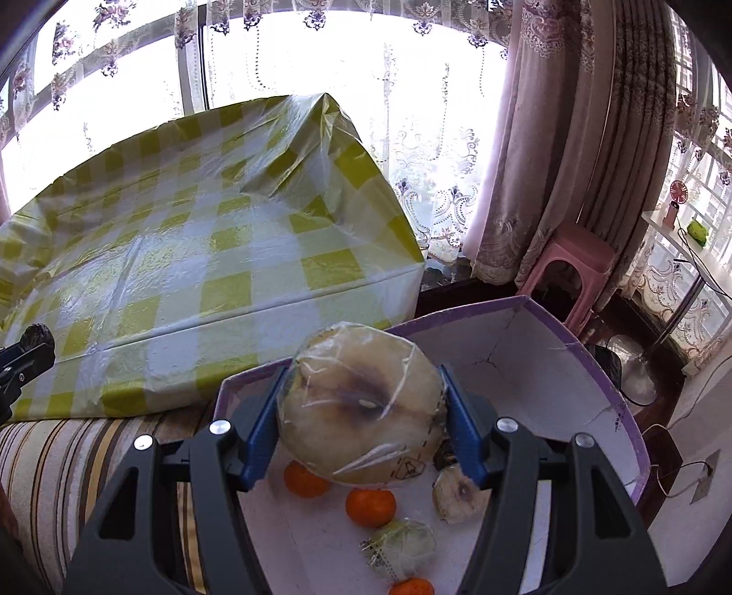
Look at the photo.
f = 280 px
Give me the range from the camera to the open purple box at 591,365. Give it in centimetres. 20.5 cm
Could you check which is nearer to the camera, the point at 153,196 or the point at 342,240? the point at 342,240
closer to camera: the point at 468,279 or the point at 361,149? the point at 361,149
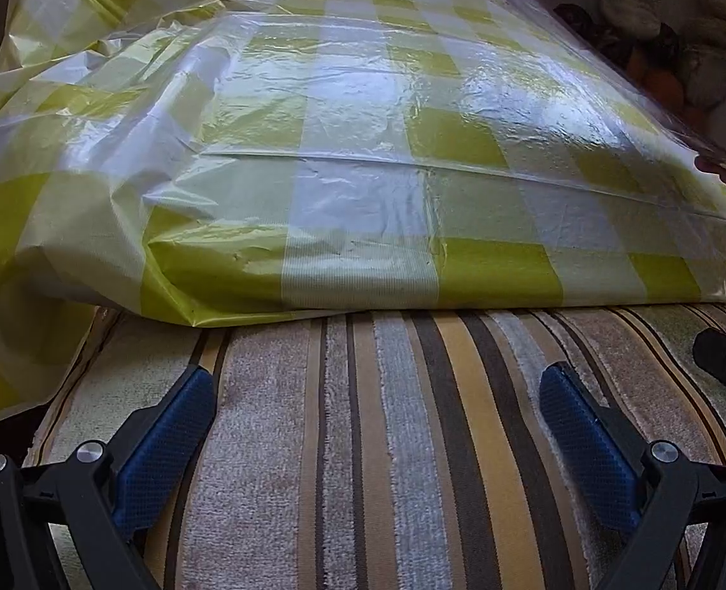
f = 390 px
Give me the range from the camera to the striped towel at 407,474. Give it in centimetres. 9.9 cm
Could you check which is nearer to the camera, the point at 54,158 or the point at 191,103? the point at 54,158
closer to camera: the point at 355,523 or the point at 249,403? the point at 355,523
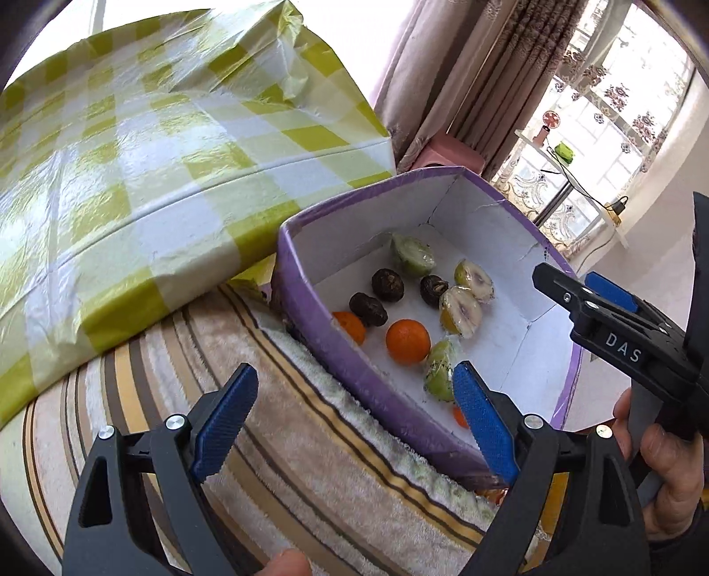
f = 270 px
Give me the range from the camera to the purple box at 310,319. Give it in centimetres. 15.6 cm
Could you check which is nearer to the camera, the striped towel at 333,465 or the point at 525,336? the striped towel at 333,465
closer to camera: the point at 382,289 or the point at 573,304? the point at 573,304
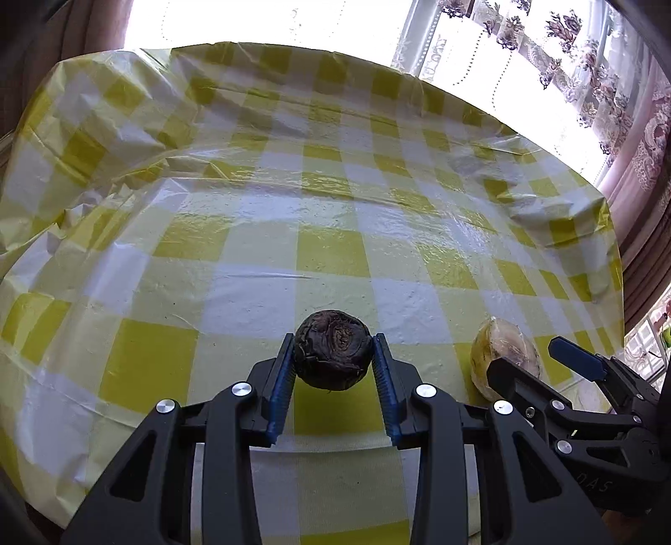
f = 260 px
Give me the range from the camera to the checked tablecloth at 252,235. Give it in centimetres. 19.9 cm
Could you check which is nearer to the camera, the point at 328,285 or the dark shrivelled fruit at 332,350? the dark shrivelled fruit at 332,350
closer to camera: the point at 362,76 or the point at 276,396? the point at 276,396
